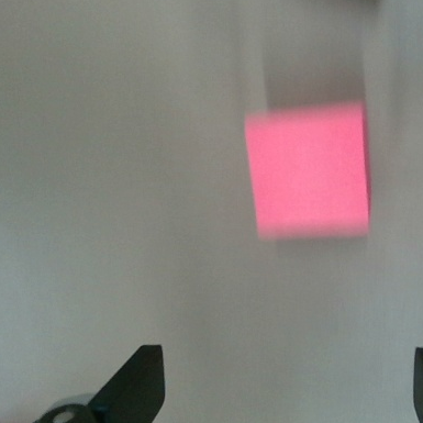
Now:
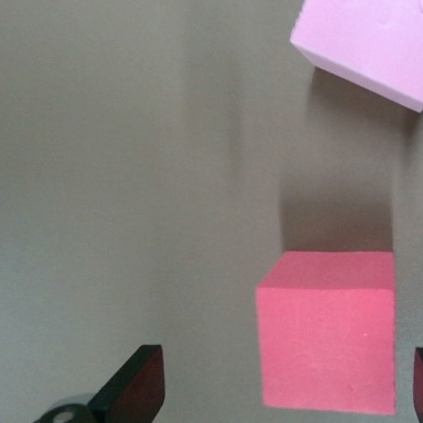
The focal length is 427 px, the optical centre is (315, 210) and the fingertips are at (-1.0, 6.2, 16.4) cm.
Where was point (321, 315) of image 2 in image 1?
[302, 143]
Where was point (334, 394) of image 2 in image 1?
[317, 210]
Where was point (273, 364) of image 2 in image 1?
[263, 190]
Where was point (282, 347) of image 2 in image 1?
[271, 175]
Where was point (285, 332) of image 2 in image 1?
[272, 161]
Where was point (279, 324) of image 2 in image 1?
[267, 155]
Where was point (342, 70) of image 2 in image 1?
out of view
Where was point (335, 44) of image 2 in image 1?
out of view
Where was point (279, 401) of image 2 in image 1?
[270, 222]
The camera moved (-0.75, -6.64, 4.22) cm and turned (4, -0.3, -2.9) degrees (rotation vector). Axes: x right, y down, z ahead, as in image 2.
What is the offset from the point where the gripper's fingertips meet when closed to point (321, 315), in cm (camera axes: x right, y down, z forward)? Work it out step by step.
Same point in image 1: (302, 143)
Lens distortion: small
Without the rotation = (302, 143) rotated by (-4, 0.3, 2.9) degrees = (307, 173)
Parallax in y = 173 - 315 = -142 px
Pixels from centre = 173 - 210 = -37 px
Depth = (focal length × move down - pixels from centre × move ahead) / parallax = (427 × (-6.64) - (-37) × 4.22) / (-142) = (-2835.28 - (-156.14)) / (-142) = -2679.14 / (-142) = 18.9 cm
Right of the camera = (x - centre x) × depth / focal length = (321 - 315) × 18.9 / 427 = 0.3 cm
Down from the camera = (y - centre y) × depth / focal length = (315 - 210) × 18.9 / 427 = 4.6 cm
Offset = (right, down, depth) - fingertips = (0.3, 4.6, 18.9) - (-1.0, 6.2, 16.4) = (1.3, -1.6, 2.5) cm
Between the fingers? no
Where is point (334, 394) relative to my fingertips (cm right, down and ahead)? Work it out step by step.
Same point in image 1: (317, 210)
Lens distortion: small
Without the rotation = (317, 210) rotated by (-4, 0.3, 2.9) degrees = (318, 240)
Parallax in y = 240 - 394 = -154 px
Pixels from centre = 240 - 210 = 30 px
Depth = (focal length × move down - pixels from centre × move ahead) / parallax = (427 × (-6.64) - 30 × 4.22) / (-154) = (-2835.28 - 126.6) / (-154) = -2961.88 / (-154) = 19.2 cm
Right of the camera = (x - centre x) × depth / focal length = (334 - 315) × 19.2 / 427 = 0.9 cm
Down from the camera = (y - centre y) × depth / focal length = (394 - 210) × 19.2 / 427 = 8.3 cm
Offset = (right, down, depth) - fingertips = (0.9, 8.3, 19.2) - (-1.0, 6.2, 16.4) = (1.9, 2.1, 2.8) cm
Between the fingers? no
